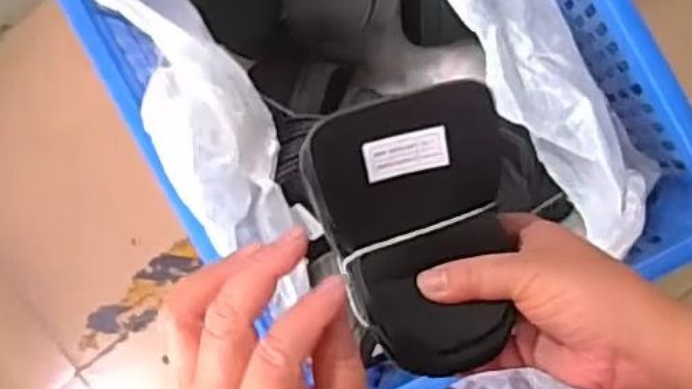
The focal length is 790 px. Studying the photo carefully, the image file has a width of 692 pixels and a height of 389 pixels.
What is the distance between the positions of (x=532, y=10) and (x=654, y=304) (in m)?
0.348

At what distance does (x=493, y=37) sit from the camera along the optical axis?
640 mm

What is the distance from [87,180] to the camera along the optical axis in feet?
4.460

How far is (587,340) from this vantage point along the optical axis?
1.209 ft

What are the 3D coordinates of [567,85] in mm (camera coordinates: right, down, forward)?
(186, -92, 666)

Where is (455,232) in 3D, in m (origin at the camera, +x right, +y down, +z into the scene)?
(0.055, 0.019, 0.399)

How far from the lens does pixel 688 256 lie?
0.652 meters

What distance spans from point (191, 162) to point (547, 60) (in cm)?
31.0

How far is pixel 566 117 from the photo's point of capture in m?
0.680

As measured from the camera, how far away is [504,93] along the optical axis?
674mm

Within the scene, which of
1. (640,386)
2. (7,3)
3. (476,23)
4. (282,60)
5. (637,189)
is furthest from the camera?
(7,3)

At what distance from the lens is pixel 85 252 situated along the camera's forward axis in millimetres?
1386

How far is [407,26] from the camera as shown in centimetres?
84.9

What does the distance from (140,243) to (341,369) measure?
1083 millimetres

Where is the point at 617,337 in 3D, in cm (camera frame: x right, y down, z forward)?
(12.4, 6.5, 36.2)

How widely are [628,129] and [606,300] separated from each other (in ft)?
1.523

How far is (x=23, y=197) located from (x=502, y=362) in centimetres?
116.4

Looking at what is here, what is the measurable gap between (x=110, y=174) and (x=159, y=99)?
70.4cm

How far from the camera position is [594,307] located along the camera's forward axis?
0.362 metres

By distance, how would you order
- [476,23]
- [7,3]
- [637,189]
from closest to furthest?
[476,23]
[637,189]
[7,3]

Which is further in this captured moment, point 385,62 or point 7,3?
point 7,3

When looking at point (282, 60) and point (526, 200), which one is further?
point (282, 60)
